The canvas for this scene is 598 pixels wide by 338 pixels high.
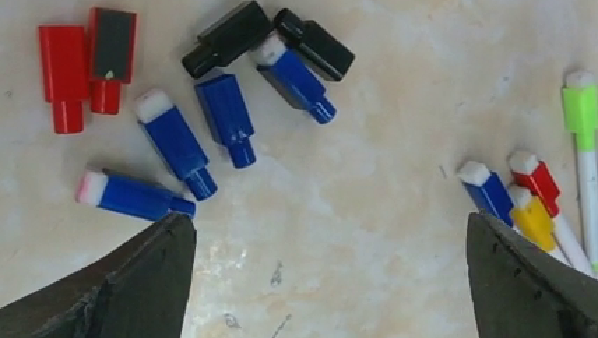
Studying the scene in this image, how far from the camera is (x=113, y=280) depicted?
0.101 metres

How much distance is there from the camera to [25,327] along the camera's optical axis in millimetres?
81

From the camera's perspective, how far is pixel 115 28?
19.1 centimetres

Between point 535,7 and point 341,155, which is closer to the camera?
point 341,155

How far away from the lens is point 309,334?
0.848 ft

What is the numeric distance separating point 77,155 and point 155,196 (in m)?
0.029

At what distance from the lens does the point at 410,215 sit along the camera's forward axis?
0.272m

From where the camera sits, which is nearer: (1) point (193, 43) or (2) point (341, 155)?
(1) point (193, 43)

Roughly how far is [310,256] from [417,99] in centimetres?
8.2

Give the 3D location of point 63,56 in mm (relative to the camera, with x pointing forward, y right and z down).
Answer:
(187, -72, -35)

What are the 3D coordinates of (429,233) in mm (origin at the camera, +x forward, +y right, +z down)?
(279, 61, 30)

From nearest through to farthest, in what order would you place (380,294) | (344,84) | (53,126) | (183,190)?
(53,126), (183,190), (344,84), (380,294)

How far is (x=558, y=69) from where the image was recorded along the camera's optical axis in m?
0.300

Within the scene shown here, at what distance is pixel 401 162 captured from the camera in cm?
26.5

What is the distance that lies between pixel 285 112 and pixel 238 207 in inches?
1.62

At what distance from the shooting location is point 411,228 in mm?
274

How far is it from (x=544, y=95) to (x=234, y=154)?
6.71 inches

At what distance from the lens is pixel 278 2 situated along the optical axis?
0.744 ft

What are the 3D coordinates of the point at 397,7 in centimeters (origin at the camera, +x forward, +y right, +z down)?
(25.1, 4.2, -6.8)

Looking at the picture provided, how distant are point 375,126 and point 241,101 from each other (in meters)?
0.067

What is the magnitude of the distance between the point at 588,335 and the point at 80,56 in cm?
16.3

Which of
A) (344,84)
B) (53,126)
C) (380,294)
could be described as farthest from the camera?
(380,294)

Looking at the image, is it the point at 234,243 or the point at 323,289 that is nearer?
the point at 234,243
